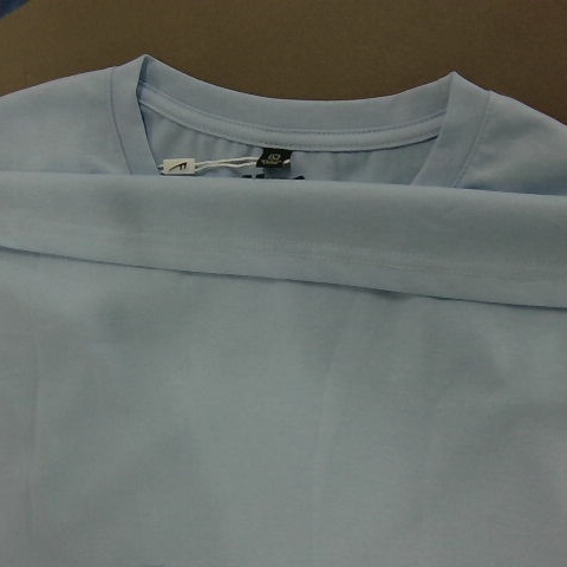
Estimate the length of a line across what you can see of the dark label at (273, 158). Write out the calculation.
Real size ≈ 1.6 cm
Edge pixels: (259, 158), (289, 158)
Size in pixels = 289 − 259 = 30 px
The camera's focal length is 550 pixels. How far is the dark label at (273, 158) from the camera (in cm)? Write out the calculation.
Distance from the camera = focal length × real size ÷ size in pixels = 550 × 1.6 ÷ 30 = 29.3 cm
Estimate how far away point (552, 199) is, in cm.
24.0
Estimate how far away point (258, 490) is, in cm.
28.8
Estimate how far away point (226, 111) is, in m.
0.283
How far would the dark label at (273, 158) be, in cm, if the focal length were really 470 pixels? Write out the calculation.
Distance from the camera = focal length × real size ÷ size in pixels = 470 × 1.6 ÷ 30 = 25.1 cm
